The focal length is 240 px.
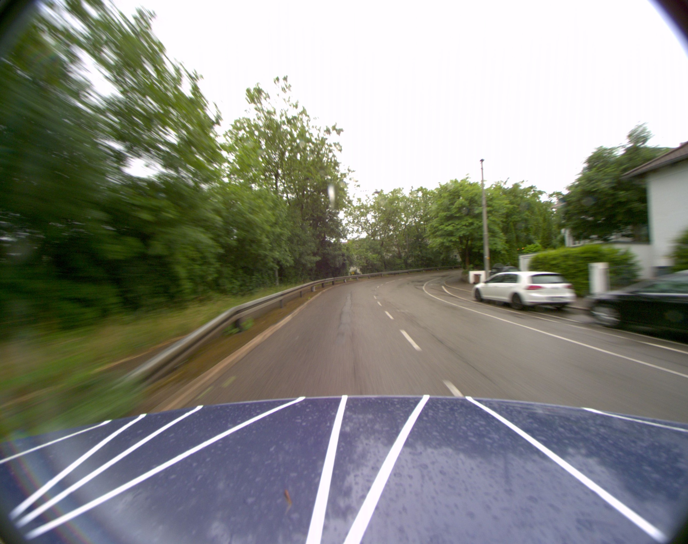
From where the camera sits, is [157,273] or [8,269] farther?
[157,273]

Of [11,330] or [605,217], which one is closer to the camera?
[11,330]

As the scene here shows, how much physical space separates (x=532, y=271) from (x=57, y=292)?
18.8 meters

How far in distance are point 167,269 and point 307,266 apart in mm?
13687

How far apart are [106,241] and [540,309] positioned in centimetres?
1205

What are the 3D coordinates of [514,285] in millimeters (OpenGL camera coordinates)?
(6444, -415, -9186)

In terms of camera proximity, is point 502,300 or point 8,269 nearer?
point 8,269

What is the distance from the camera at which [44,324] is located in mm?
4727

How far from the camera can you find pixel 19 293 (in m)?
4.34

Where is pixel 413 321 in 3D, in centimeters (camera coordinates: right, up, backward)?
(235, -158, -830)

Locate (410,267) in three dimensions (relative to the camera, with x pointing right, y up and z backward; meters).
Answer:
(13.24, 1.39, -48.92)

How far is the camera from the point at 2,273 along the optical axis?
4.24 meters

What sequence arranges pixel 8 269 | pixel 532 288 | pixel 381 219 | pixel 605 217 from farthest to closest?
1. pixel 381 219
2. pixel 605 217
3. pixel 532 288
4. pixel 8 269

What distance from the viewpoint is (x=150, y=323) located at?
23.3ft

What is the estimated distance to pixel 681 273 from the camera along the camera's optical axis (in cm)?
751

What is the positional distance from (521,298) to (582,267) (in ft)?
15.4

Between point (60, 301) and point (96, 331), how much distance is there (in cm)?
121

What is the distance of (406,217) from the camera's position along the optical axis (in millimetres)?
41687

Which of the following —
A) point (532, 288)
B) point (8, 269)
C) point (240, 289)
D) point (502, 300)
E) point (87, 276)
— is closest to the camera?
point (8, 269)

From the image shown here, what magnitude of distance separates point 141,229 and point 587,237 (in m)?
30.8

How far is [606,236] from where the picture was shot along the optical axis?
20.4 m

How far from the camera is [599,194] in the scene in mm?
18780

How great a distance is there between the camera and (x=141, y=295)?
7023mm
